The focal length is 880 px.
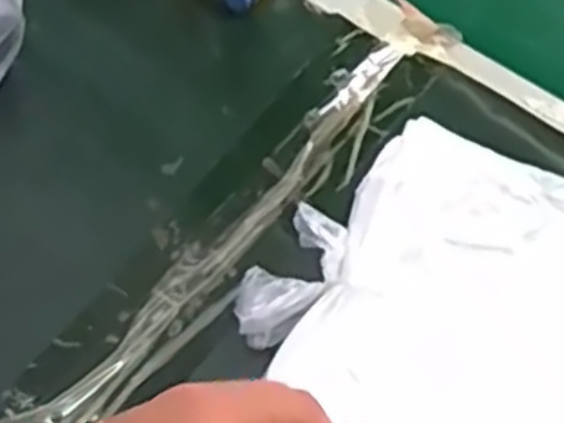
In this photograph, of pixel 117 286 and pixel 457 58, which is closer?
pixel 117 286

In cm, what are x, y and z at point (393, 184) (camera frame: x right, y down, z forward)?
(6.3, -1.5, 51.2)

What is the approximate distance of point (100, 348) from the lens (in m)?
0.507

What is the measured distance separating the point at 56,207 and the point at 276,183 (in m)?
0.143

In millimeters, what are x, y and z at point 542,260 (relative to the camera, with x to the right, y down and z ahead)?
(144, 27, 507)

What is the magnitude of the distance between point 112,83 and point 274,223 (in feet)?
0.532

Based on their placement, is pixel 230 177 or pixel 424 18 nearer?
pixel 230 177

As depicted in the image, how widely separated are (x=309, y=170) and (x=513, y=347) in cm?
17.3

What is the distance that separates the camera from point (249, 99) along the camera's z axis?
61.3 cm

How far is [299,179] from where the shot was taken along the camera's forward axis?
1.889 feet

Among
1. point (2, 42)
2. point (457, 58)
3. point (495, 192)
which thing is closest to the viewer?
point (495, 192)

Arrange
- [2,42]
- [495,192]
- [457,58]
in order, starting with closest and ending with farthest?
[495,192] < [2,42] < [457,58]

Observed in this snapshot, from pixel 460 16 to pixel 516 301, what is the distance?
272 mm

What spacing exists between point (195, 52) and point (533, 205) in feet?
0.844

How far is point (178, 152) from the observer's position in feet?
1.922

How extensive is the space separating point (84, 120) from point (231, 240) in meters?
0.141

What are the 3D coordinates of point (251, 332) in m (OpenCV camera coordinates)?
(-0.018, 0.067, 0.490)

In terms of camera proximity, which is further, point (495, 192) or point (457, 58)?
point (457, 58)

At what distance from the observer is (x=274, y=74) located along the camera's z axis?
625 mm

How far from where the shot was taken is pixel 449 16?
2.249 feet

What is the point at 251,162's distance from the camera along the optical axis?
586mm

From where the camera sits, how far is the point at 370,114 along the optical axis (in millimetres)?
598

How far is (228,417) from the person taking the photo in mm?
336
